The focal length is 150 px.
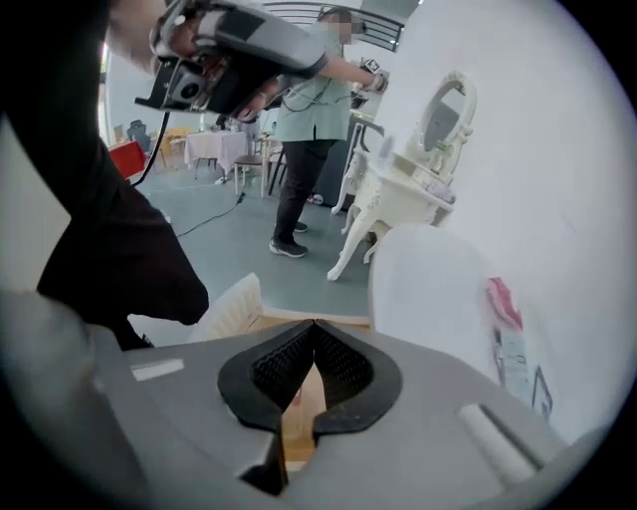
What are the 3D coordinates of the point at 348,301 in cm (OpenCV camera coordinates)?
(19.9, 33.3, 96.5)

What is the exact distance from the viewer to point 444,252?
0.235 m

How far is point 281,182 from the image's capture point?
214.9 centimetres

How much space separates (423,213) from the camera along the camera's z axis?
66.1 centimetres

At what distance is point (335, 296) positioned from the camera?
3.201ft

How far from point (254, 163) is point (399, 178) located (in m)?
1.401

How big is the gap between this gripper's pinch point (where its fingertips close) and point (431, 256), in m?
0.226

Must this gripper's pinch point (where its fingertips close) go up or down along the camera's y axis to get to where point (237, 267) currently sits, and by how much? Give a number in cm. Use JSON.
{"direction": "down", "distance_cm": 6.0}

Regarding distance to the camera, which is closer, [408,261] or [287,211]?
[408,261]

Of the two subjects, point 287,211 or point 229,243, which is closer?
point 287,211

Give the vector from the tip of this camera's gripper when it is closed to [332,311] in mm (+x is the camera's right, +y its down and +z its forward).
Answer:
(94, 320, 789)

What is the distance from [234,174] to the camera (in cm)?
209.6

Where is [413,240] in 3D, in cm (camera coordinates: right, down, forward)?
(16.2, -1.9, 23.2)

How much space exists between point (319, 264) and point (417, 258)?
965mm

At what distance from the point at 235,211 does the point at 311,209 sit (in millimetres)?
845

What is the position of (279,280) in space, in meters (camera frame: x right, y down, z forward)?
(-0.268, 0.194, 0.981)

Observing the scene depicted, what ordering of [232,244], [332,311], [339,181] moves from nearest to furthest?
[332,311] → [232,244] → [339,181]

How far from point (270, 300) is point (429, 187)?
1060 mm

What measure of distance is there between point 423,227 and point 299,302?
79.7cm

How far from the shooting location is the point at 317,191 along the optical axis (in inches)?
70.20

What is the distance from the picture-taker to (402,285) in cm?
15.7

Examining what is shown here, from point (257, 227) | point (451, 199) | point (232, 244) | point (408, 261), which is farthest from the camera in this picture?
point (257, 227)

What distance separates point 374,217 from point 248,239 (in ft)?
3.271

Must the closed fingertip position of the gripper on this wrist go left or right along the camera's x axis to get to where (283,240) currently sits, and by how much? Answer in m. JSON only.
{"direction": "left", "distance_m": 0.264}

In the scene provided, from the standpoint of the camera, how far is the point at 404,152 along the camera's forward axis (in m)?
1.042

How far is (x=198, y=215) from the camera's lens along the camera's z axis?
1274mm

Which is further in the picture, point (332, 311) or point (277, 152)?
point (277, 152)
